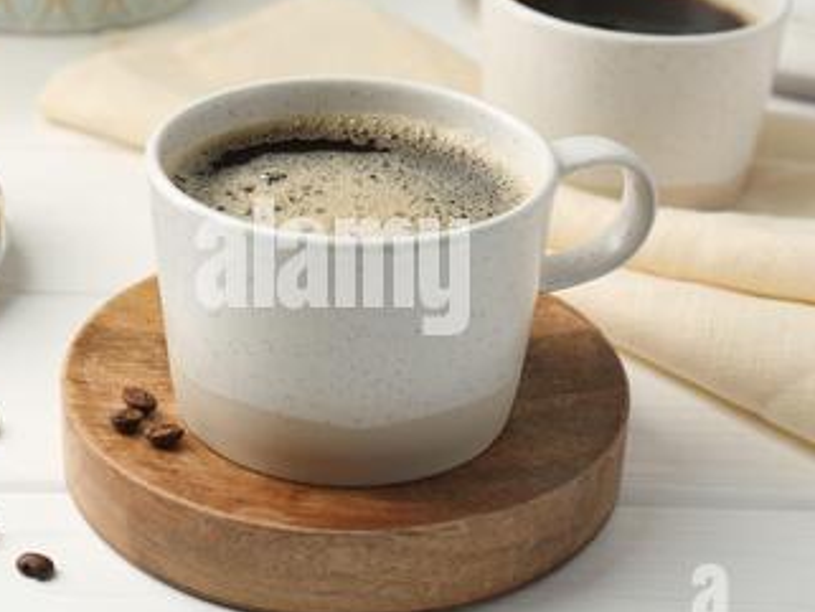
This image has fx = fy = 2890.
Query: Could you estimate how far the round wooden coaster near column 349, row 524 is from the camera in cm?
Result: 64.0 cm.
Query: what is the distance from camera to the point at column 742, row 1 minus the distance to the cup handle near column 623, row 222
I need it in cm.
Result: It's 15.2 cm deeper.
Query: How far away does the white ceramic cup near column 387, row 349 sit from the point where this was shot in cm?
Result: Roughly 63.8 cm.
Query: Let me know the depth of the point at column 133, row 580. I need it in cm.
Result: Estimated at 65.9 cm.
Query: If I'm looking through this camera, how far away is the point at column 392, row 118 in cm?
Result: About 70.5 cm.
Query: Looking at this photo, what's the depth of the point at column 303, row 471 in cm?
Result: Roughly 65.5 cm.
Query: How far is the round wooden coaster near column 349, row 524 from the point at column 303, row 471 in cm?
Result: Estimated: 2.2 cm.
